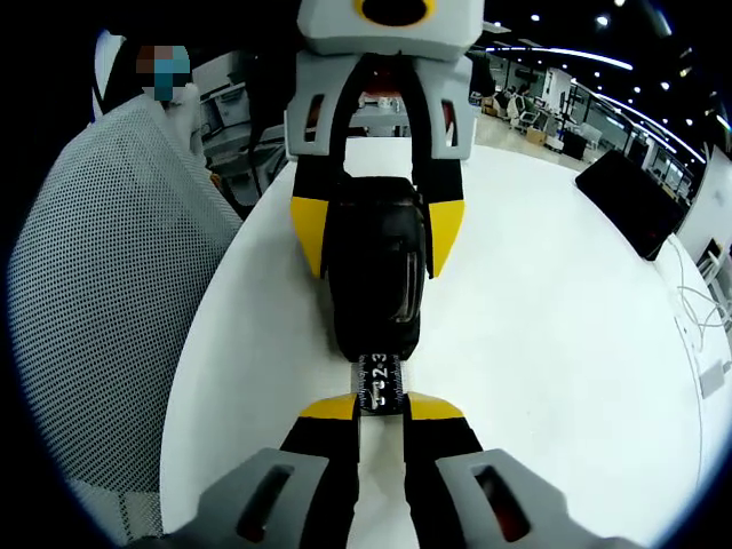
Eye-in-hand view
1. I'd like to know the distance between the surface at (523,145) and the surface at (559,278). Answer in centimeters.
About 395.5 cm
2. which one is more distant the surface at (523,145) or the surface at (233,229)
The surface at (523,145)
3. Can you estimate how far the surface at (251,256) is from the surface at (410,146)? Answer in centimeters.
About 32.8 cm
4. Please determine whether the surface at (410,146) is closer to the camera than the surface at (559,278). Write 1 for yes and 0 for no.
0
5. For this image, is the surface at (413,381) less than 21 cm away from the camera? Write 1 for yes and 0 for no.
1
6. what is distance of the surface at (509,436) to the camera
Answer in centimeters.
About 10.6 cm
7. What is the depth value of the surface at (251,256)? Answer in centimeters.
About 20.2 cm
